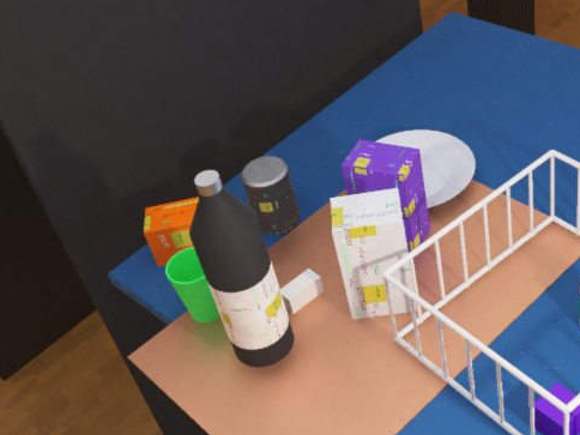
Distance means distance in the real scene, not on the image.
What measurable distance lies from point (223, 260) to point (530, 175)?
1.491 feet

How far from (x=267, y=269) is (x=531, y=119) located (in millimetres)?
629

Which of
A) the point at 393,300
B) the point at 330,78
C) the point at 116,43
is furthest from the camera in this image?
the point at 330,78

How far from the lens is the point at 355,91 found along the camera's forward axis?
1669 mm

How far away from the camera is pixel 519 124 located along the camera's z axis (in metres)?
1.496

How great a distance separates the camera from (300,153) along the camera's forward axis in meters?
1.560

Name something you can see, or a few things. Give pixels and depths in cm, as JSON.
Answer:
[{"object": "cup", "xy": [194, 290], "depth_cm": 124.0}, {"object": "can", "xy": [271, 194], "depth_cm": 135.0}, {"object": "box", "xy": [370, 251], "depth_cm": 115.1}]

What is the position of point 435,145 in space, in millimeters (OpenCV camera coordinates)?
(248, -123, 1476)

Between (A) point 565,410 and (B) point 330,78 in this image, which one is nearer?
(A) point 565,410

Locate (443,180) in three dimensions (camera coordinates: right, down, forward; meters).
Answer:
(0.252, -0.061, 1.418)

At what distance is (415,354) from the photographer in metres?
1.166

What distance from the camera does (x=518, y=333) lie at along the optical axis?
1.169 metres

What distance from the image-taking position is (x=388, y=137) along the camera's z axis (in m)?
1.504

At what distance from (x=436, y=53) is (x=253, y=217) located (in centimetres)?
78.0

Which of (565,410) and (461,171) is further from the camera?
(461,171)

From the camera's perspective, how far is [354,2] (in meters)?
1.739

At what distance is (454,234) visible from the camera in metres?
1.328

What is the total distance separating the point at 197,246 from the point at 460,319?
38.9cm
